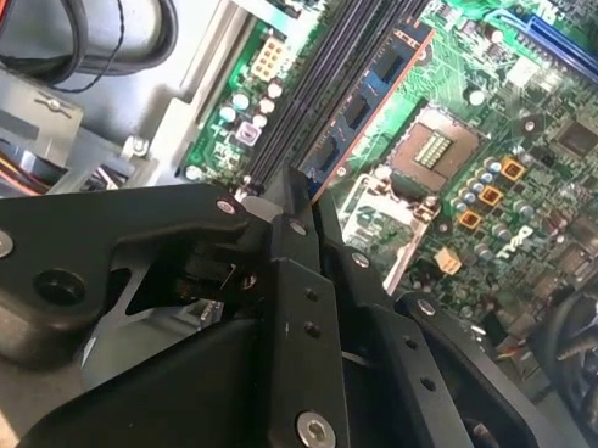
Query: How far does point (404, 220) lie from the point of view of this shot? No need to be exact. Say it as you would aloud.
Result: Twenty-nine centimetres.
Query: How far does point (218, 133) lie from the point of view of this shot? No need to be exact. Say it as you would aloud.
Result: Twenty-seven centimetres.
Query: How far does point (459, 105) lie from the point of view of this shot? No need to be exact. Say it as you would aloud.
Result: Twenty-six centimetres.
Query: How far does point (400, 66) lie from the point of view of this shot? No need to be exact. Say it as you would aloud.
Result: Fourteen centimetres.
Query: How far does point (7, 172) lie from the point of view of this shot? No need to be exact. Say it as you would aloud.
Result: Twenty-six centimetres.
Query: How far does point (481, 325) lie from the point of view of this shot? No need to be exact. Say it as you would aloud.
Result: Thirty-four centimetres.
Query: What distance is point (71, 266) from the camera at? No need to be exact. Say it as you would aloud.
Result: Seven centimetres.
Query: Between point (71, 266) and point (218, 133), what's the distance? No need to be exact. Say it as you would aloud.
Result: Twenty centimetres.
